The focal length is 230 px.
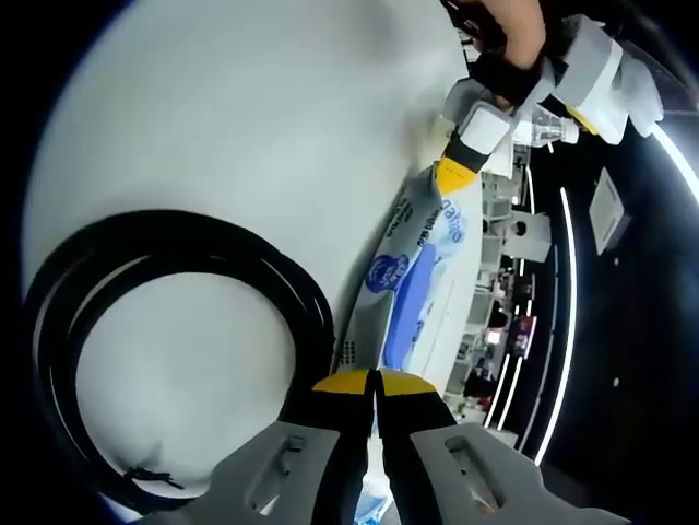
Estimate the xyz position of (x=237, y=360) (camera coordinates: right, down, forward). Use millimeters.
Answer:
(-52, 37, 74)

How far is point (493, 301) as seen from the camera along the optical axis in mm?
2529

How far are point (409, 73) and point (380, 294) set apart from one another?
0.19 m

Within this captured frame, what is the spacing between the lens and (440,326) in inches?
16.39

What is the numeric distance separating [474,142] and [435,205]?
0.164ft

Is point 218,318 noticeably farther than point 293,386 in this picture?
No

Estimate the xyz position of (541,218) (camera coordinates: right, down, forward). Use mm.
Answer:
(3653, -1034, 3939)

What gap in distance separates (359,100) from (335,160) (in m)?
0.04

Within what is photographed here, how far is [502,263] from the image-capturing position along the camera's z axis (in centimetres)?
308.1

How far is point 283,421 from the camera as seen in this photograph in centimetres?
6.1

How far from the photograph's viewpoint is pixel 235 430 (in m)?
0.07

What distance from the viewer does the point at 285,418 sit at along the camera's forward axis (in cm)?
6.3

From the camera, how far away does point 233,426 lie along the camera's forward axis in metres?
0.07

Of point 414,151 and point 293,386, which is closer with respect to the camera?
point 293,386

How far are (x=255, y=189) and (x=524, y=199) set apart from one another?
18.767 ft

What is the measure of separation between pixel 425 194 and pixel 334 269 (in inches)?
3.27

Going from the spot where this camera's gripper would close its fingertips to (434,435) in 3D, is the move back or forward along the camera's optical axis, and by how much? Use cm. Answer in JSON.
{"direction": "back", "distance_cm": 7.2}

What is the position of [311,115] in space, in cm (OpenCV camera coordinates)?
(-2.6, -6.6, 8.4)

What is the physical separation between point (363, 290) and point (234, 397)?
9.1 centimetres

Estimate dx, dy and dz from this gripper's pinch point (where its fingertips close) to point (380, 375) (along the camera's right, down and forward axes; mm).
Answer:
(-7, -4, -27)

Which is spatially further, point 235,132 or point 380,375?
point 380,375

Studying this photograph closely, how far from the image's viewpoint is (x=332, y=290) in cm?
12.1

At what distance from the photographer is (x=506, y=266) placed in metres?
3.09

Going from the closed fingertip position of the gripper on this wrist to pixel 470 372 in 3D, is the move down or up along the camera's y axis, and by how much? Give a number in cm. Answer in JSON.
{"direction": "down", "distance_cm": 119.4}

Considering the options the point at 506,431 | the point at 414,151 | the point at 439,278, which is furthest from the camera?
the point at 506,431

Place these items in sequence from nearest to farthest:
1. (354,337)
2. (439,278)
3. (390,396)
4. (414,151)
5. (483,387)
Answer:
(390,396) < (354,337) < (414,151) < (439,278) < (483,387)

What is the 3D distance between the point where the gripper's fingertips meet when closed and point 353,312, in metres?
0.04
